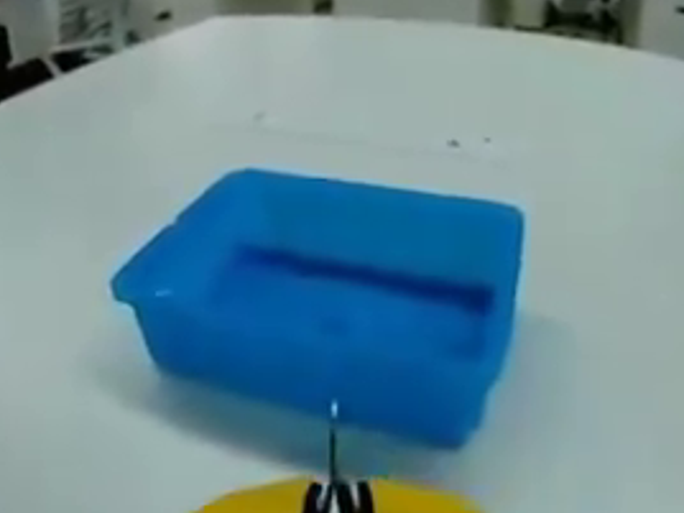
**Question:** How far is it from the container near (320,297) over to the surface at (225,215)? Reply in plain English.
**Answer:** Looks like 0.071 meters.

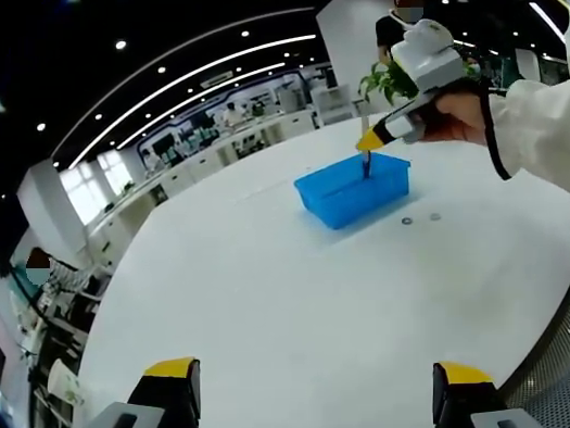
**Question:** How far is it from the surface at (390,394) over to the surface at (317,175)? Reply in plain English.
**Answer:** Looks like 0.352 meters.

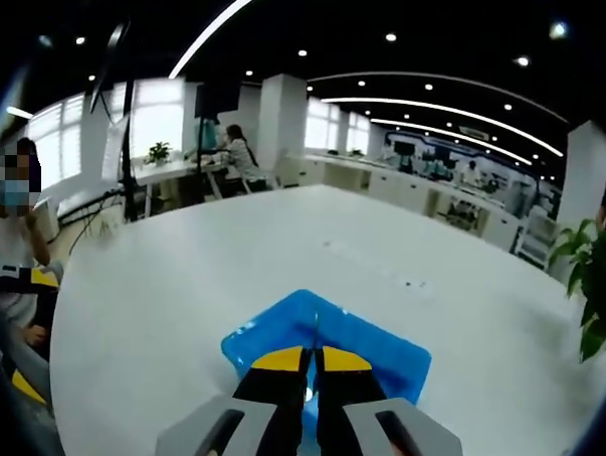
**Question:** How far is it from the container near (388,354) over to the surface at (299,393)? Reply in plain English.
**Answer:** Looks like 0.167 meters.

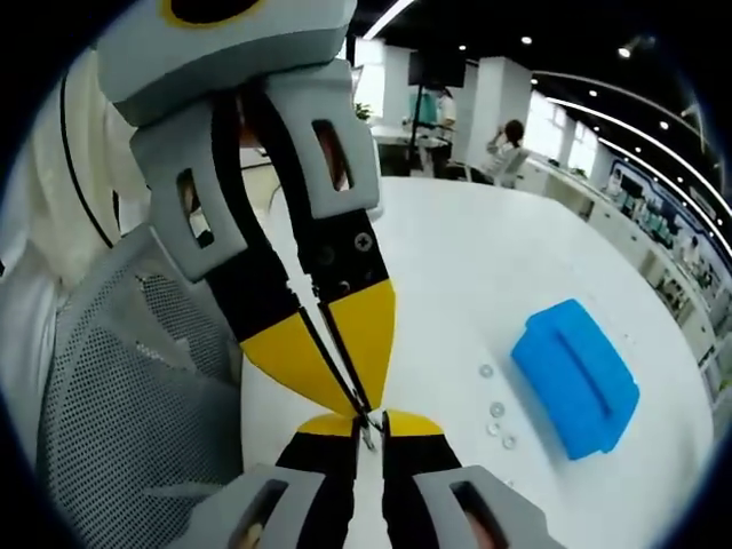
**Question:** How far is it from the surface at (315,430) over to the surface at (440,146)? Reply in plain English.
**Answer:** Looks like 2.614 meters.

